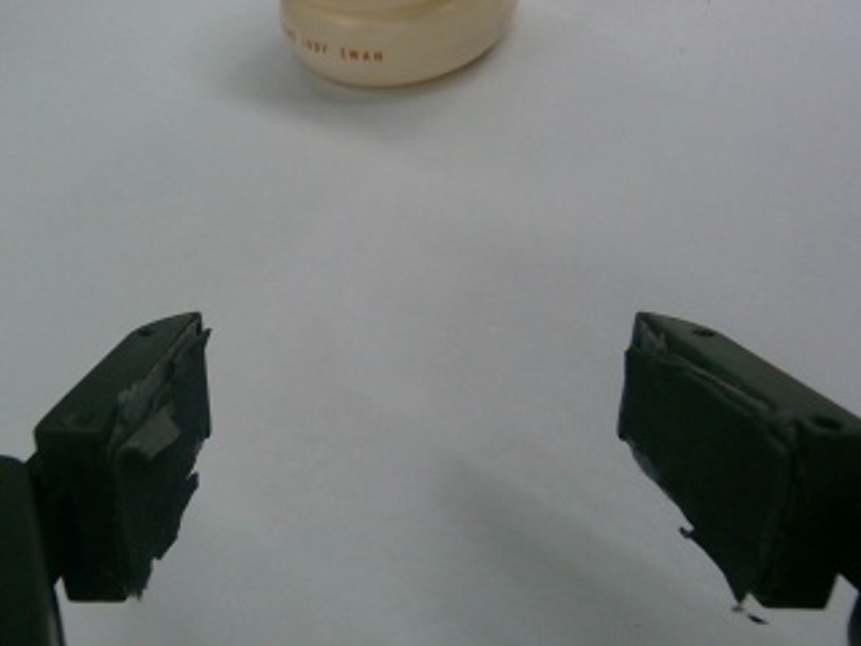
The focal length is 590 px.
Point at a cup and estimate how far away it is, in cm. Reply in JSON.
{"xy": [399, 39], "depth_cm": 22.1}
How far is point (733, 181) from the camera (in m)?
0.188
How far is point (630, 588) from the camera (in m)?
0.127
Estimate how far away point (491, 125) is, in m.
0.223
